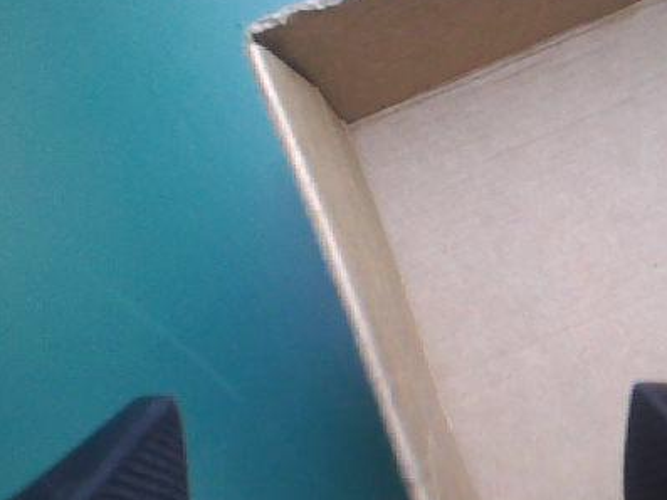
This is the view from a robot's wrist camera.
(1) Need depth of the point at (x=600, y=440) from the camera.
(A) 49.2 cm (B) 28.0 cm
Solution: (B) 28.0 cm
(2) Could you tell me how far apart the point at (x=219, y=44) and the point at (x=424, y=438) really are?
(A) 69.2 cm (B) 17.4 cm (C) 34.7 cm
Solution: (B) 17.4 cm
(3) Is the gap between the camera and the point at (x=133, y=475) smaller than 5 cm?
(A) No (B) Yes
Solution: (A) No
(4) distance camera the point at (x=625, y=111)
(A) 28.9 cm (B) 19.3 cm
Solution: (A) 28.9 cm
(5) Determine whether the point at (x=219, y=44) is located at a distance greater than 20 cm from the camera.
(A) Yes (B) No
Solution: (A) Yes
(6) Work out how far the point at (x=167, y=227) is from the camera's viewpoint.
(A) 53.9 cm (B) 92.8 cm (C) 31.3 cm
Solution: (C) 31.3 cm
